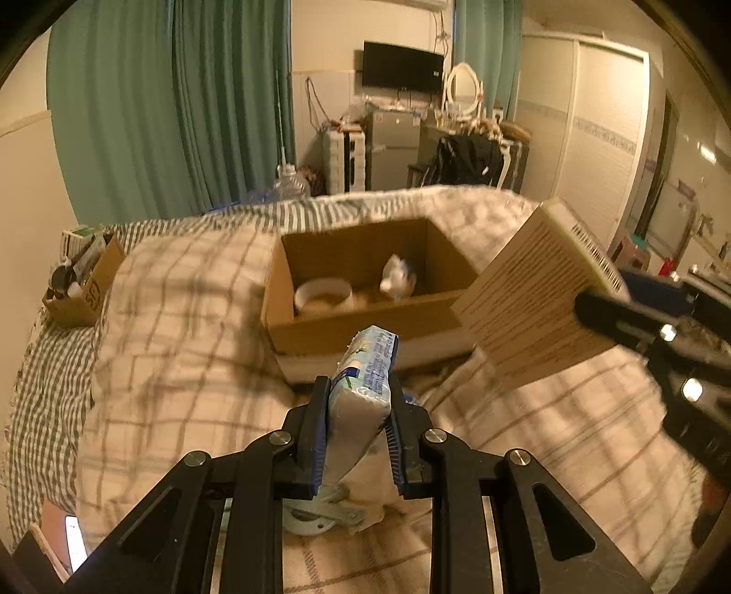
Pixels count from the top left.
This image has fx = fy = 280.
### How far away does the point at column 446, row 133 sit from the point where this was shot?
179.5 cm.

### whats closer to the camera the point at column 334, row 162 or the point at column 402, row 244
The point at column 402, row 244.

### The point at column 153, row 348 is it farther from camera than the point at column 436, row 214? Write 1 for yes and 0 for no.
0

